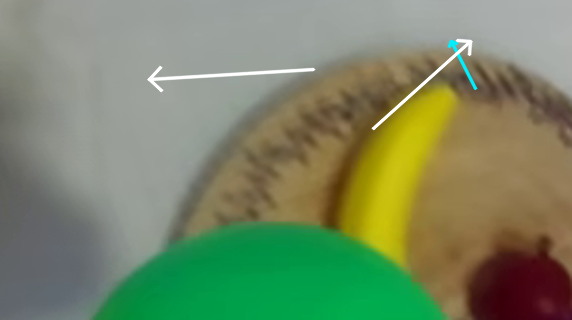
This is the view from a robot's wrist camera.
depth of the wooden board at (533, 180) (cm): 44
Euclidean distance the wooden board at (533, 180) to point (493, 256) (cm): 5
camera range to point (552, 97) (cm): 44
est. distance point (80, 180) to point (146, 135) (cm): 4
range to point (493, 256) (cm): 43
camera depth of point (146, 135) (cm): 40
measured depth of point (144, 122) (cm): 40
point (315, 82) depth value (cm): 41
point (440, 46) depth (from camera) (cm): 44
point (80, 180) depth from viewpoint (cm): 39
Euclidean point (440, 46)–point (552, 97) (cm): 8
